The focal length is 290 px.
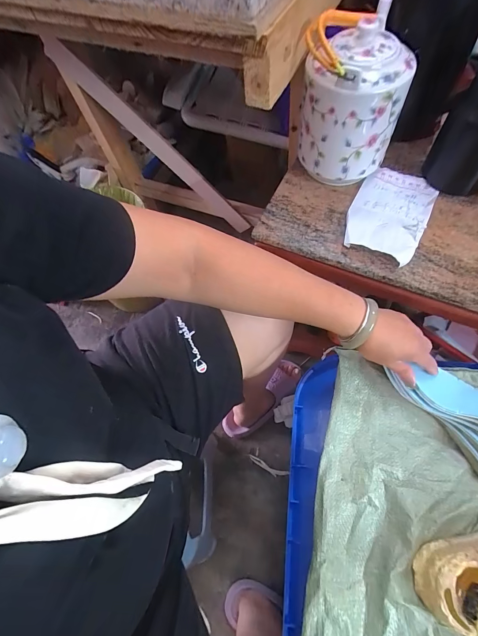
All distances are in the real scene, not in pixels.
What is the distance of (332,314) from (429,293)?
19.7 centimetres

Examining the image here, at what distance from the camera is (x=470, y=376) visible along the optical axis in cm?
42.6

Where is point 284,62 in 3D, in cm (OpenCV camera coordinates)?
(6.4, -34.0, 42.6)

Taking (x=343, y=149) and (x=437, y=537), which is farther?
(x=343, y=149)

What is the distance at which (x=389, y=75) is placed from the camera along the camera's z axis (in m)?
0.41

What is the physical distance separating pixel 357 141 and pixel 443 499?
524mm

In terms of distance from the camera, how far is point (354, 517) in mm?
344

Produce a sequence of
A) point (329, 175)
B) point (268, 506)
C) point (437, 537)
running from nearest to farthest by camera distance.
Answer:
1. point (437, 537)
2. point (329, 175)
3. point (268, 506)

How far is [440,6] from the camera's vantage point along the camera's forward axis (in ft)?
1.45

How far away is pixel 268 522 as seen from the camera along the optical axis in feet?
2.27

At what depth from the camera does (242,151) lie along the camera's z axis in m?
1.19

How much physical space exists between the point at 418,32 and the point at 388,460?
62.7 centimetres

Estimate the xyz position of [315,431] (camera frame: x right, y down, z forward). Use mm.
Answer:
(147, 218, 527)

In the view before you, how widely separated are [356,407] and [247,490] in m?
0.48

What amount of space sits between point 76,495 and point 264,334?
324 millimetres

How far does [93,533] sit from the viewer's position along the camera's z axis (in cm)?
17.2

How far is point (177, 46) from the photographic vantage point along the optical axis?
1.441 ft

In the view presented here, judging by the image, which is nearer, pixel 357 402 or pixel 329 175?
pixel 357 402

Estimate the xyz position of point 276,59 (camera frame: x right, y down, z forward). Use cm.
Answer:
(5.3, -34.0, 42.2)

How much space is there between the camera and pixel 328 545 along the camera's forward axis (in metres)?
0.32

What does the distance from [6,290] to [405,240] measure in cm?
50.8

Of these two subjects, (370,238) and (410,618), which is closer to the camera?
(410,618)

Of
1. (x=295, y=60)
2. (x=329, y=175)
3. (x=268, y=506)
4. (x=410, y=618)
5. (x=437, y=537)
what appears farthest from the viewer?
(x=268, y=506)
